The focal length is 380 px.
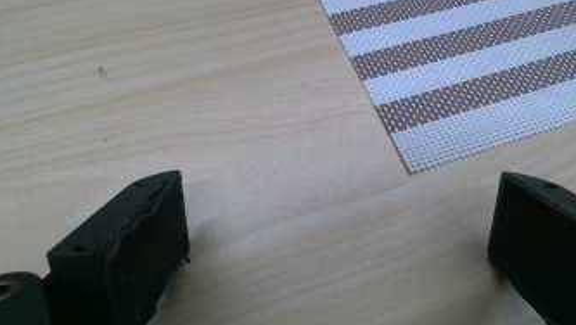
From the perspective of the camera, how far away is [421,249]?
99 millimetres

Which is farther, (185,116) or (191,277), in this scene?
(185,116)

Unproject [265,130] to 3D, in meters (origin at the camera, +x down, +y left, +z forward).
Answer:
(-0.010, 0.007, 0.120)

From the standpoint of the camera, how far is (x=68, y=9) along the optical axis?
0.498 ft

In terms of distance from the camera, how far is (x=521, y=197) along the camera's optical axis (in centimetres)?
7.5

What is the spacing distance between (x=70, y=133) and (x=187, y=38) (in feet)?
0.171

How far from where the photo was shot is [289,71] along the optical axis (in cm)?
13.1

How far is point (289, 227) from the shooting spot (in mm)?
104

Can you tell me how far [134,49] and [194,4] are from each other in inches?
1.20

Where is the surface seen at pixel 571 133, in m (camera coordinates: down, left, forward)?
(-0.009, -0.090, 0.114)

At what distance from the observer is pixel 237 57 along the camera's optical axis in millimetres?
136

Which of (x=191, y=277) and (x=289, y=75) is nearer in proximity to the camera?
(x=191, y=277)

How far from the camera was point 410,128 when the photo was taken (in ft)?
0.384

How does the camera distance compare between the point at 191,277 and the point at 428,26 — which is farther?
the point at 428,26

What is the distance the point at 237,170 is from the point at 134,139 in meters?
0.035

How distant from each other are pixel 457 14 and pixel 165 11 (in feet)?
0.369

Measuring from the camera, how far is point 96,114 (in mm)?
126

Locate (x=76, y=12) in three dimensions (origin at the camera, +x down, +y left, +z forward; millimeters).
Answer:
(-58, 81, 151)

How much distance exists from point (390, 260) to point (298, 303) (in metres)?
0.027

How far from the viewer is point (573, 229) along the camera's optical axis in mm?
63
